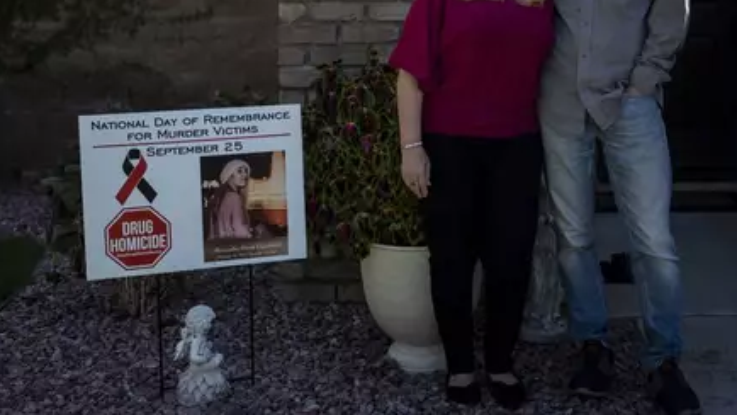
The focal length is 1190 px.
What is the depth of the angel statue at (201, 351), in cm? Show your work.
Edges: (189, 309), (206, 404)
Physical size ~ 31.0 cm
Size in the image = sqrt((206 - 189)**2 + (404 - 309)**2) = 97 px
Distance = focal length * physical size / size in the image = 1190 * 31.0 / 97 = 380.3 cm
